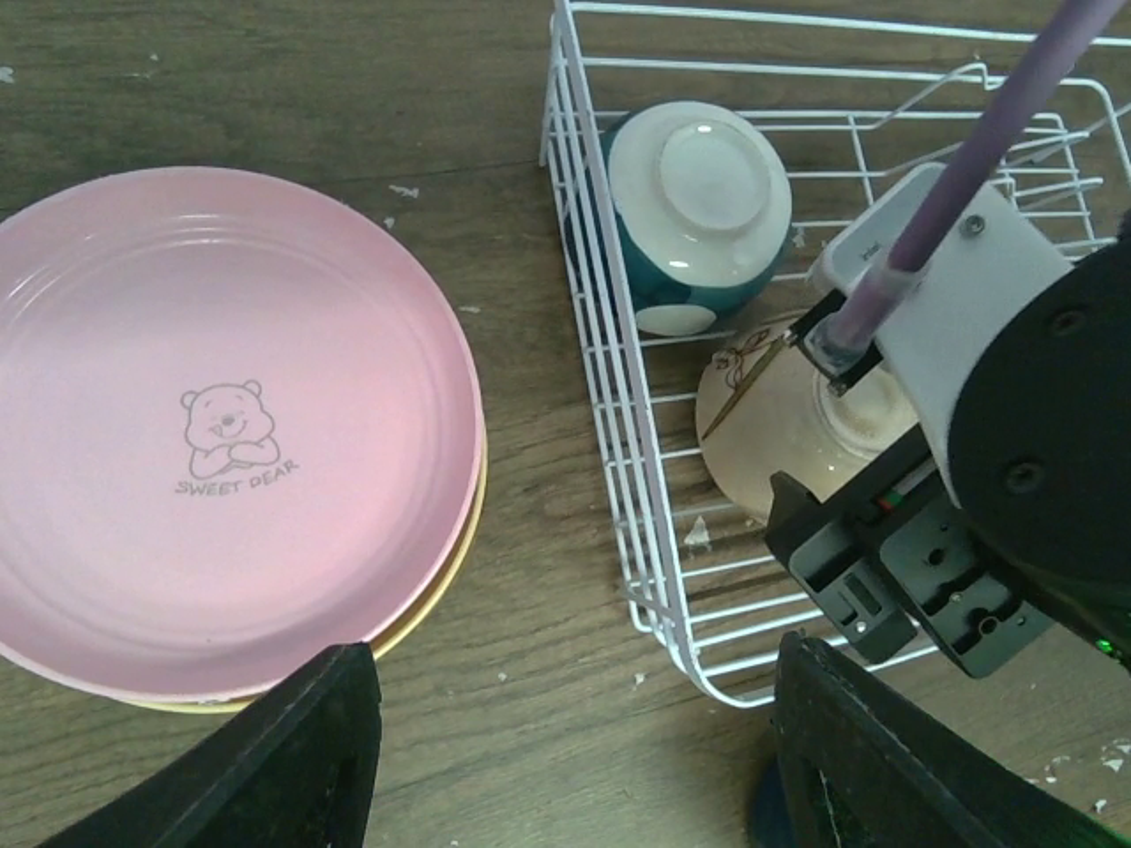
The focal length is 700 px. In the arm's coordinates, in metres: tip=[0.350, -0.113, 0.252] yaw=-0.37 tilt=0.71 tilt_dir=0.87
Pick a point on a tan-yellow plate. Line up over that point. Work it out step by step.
Tan-yellow plate: pixel (410, 619)
Going straight down, the gripper lands at: (439, 618)
Error right in the image ≈ -0.015 m
Error up in the image ≈ 0.002 m
Image right, in the arm's axes = (cos(yaw), sin(yaw)) = (cos(-0.37), sin(-0.37)) = (0.932, -0.362)
Image up, in the arm's axes = (-sin(yaw), cos(yaw)) = (0.362, 0.932)
Move = error right * image right + error up * image up = -0.015 * (0.932, -0.362) + 0.002 * (0.362, 0.932) = (-0.013, 0.007) m
Goal = tip + move = (0.350, -0.113) + (-0.013, 0.007) = (0.337, -0.106) m
Length of the move = sqrt((-0.013)^2 + 0.007^2) = 0.015 m
Already lined up (within 0.02 m)? 0.015 < 0.02, so yes
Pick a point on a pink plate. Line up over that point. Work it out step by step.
Pink plate: pixel (241, 446)
Going straight down, the gripper lands at: (439, 618)
Error right in the image ≈ -0.084 m
Error up in the image ≈ 0.070 m
Image right, in the arm's axes = (cos(yaw), sin(yaw)) = (cos(-0.37), sin(-0.37)) = (0.932, -0.362)
Image up, in the arm's axes = (-sin(yaw), cos(yaw)) = (0.362, 0.932)
Move = error right * image right + error up * image up = -0.084 * (0.932, -0.362) + 0.070 * (0.362, 0.932) = (-0.053, 0.096) m
Goal = tip + move = (0.350, -0.113) + (-0.053, 0.096) = (0.297, -0.017) m
Length of the move = sqrt((-0.053)^2 + 0.096^2) = 0.110 m
Already lined up (within 0.02 m)? 0.110 >= 0.02, so no
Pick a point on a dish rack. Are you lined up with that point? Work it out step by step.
Dish rack: pixel (704, 590)
Going straight down, the gripper lands at: (439, 618)
Error right in the image ≈ 0.135 m
Error up in the image ≈ 0.011 m
Image right, in the arm's axes = (cos(yaw), sin(yaw)) = (cos(-0.37), sin(-0.37)) = (0.932, -0.362)
Image up, in the arm's axes = (-sin(yaw), cos(yaw)) = (0.362, 0.932)
Move = error right * image right + error up * image up = 0.135 * (0.932, -0.362) + 0.011 * (0.362, 0.932) = (0.130, -0.039) m
Goal = tip + move = (0.350, -0.113) + (0.130, -0.039) = (0.480, -0.152) m
Length of the move = sqrt(0.130^2 + (-0.039)^2) = 0.136 m
Lined up (within 0.02 m)? 0.136 >= 0.02, so no
